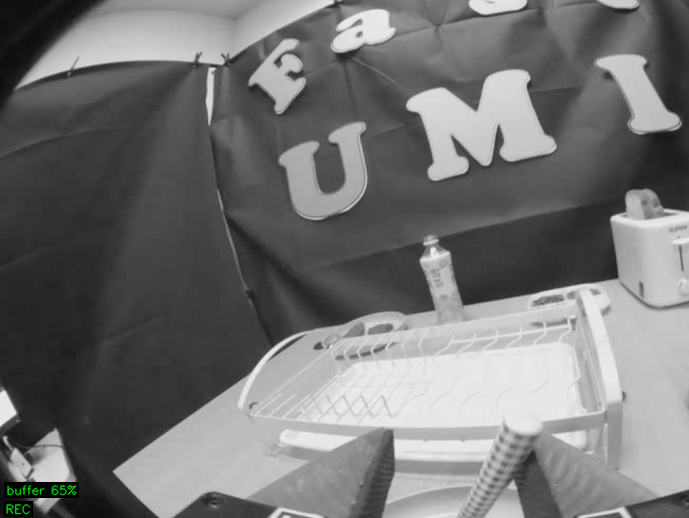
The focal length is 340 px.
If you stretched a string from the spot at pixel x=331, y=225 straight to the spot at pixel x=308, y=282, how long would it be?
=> about 22.3 cm
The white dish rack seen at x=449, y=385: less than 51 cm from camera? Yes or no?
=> yes
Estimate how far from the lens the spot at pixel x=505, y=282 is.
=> about 80.8 cm
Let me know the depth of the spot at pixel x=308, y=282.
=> about 111.6 cm
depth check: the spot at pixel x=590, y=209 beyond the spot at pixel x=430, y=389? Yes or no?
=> yes
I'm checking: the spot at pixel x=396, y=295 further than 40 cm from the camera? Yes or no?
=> yes
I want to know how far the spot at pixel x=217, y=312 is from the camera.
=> about 108.5 cm
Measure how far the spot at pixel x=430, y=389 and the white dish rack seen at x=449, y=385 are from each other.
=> about 2.6 cm
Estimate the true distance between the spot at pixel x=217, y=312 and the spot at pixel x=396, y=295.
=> about 60.4 cm
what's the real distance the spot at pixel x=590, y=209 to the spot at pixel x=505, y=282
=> about 31.3 cm
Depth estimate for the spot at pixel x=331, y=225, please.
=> about 105.7 cm
